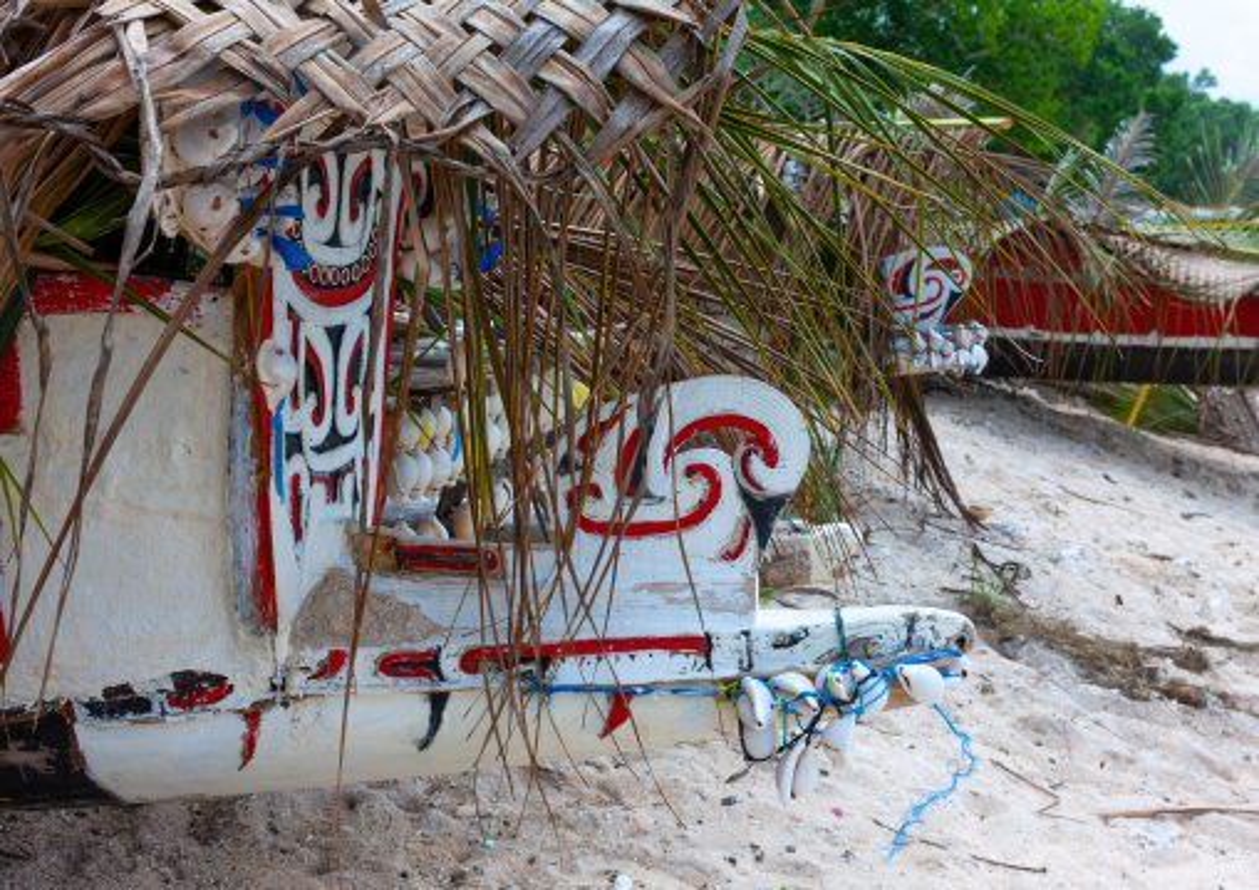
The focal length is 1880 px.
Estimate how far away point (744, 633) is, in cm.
218.6
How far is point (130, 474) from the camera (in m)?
2.00
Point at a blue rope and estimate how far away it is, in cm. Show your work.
Position in the image: (935, 794)
Edges: (893, 859), (965, 735)
Apparent size = sqrt((965 - 893)**2 + (859 - 735)**2) = 143 px
Real size ~ 22.6 cm
Distance from the camera = focal length * real size / apparent size = 1880 * 22.6 / 143 = 297.1 cm
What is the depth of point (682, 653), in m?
2.18
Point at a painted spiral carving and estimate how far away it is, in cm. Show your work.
Position in the image: (695, 472)
Edges: (566, 506), (806, 435)
Apparent size = sqrt((806 - 566)**2 + (506 - 435)**2) = 250 px
Real size ~ 28.6 cm
Distance from the camera = focal length * real size / apparent size = 1880 * 28.6 / 250 = 215.1 cm
